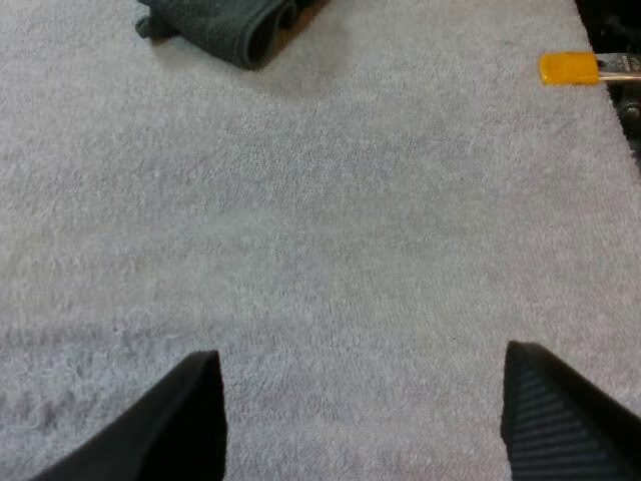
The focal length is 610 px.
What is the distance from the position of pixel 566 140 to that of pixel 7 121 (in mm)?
397

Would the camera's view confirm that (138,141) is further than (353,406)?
Yes

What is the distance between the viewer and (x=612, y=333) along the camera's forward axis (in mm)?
292

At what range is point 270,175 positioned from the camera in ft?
1.269

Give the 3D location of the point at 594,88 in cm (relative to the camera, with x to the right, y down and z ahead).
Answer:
(16.6, -10.0, 38.2)

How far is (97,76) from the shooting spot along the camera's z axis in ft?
1.564

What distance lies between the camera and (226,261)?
354 millimetres

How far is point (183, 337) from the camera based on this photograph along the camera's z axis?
33.0cm

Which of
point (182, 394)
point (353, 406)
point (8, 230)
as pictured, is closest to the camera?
point (182, 394)

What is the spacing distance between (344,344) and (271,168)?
0.135 m

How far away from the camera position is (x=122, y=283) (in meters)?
0.358

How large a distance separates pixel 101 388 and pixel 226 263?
94 millimetres

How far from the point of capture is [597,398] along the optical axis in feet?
0.297

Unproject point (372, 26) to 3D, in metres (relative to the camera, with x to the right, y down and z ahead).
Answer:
(0.033, -0.166, 0.454)

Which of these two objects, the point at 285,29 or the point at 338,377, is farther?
the point at 285,29

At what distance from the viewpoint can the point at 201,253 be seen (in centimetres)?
36.0

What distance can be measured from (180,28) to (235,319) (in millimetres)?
248

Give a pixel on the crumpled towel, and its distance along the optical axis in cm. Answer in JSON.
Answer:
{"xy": [219, 25], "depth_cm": 44.1}
